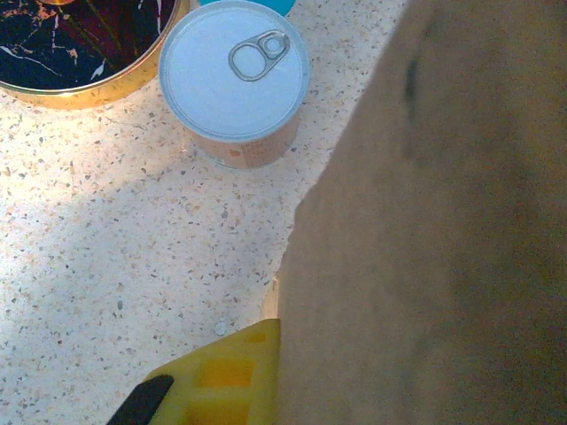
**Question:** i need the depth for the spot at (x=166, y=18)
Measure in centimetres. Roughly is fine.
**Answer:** around 22 cm

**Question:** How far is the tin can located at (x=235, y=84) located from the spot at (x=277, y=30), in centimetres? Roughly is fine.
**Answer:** around 4 cm

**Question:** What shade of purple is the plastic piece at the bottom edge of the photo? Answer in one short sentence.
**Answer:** The plastic piece at the bottom edge is yellow, not purple.

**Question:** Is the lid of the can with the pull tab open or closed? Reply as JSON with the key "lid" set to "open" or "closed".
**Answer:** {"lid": "closed"}

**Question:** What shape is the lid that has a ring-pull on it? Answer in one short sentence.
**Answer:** The lid is round.

